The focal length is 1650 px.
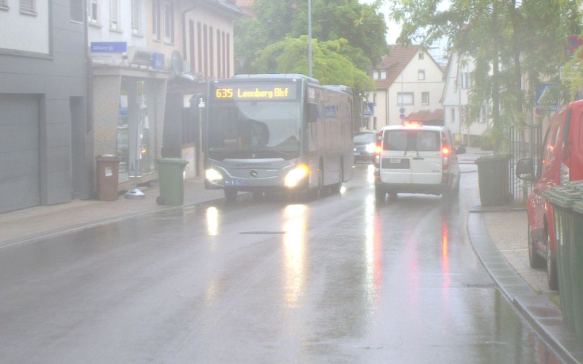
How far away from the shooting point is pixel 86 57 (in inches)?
1450

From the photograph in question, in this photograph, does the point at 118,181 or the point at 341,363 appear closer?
the point at 341,363

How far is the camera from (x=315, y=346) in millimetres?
12006

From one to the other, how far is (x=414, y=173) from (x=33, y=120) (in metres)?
10.5

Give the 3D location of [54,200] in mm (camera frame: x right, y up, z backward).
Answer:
(-4903, -391, -34205)

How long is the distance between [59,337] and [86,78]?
24.5 metres

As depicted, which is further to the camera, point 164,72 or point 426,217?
point 164,72

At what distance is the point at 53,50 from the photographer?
111ft

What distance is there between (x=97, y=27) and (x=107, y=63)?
211 centimetres

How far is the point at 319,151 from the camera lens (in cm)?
3924

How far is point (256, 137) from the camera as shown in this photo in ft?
130

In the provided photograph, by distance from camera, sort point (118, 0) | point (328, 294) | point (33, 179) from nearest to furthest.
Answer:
point (328, 294) → point (33, 179) → point (118, 0)

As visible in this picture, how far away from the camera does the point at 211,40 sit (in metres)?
59.1

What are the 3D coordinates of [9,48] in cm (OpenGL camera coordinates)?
(-514, 241, -3013)

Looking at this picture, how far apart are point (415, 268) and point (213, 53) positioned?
22.4 meters

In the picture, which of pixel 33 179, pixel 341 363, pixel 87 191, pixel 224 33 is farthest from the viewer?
pixel 224 33

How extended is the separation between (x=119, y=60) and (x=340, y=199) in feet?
23.2

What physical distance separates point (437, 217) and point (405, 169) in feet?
4.44

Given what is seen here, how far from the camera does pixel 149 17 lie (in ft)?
155

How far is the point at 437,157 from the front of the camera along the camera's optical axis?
39.1m

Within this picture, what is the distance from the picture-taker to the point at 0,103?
29857 mm

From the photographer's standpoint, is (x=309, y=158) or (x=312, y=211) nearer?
(x=312, y=211)

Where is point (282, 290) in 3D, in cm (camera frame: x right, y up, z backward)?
(-9, -108, -1654)
